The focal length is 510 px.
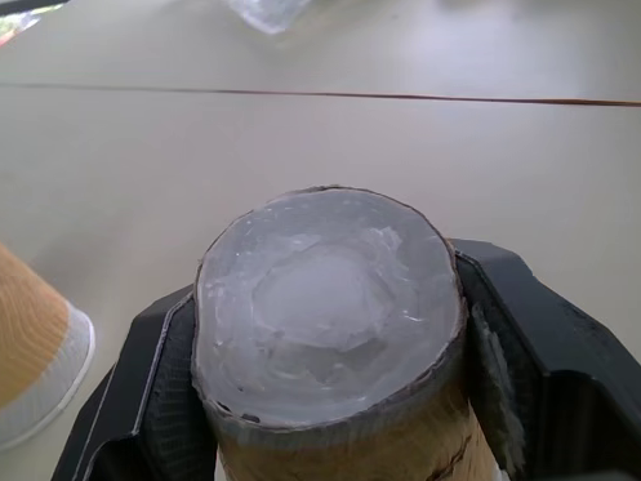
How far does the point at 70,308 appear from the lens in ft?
0.702

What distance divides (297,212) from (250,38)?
360 mm

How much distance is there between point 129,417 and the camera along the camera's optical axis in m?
0.061

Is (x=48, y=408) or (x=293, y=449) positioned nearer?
(x=293, y=449)

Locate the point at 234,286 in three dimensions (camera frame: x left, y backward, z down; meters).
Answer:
(0.015, -0.087, 0.008)

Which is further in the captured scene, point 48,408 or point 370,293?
point 48,408

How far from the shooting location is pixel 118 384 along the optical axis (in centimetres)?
6.6

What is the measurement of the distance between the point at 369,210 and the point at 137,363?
4.9 centimetres

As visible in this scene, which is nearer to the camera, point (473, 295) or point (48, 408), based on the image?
point (473, 295)

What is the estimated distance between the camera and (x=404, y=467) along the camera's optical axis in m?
0.073

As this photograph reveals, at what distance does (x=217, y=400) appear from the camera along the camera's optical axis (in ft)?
0.233

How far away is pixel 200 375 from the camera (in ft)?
0.243

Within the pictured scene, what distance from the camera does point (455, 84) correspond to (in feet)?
1.031

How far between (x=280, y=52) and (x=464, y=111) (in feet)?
0.536

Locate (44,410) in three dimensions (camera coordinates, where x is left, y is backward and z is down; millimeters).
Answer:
(107, -187, 66)

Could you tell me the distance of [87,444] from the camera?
0.192 feet

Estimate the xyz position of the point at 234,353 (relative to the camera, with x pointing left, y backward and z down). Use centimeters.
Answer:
(1.3, -7.7, 1.7)

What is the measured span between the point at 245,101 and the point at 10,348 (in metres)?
0.220

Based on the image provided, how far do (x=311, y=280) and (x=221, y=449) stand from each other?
3.1 centimetres

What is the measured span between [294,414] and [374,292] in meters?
0.024

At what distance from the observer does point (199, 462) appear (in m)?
0.072
